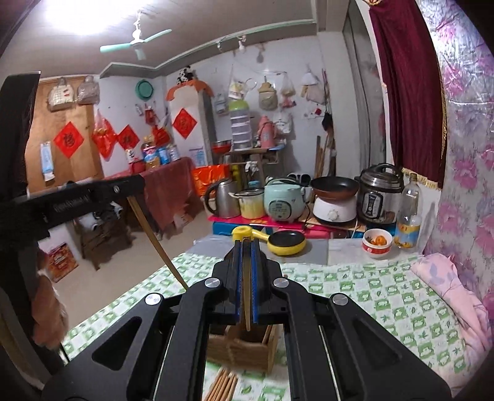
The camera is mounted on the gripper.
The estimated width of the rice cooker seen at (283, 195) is 0.204 metres.
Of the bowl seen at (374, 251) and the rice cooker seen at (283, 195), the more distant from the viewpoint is the rice cooker.
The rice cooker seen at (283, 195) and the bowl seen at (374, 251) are 0.501 metres apart.
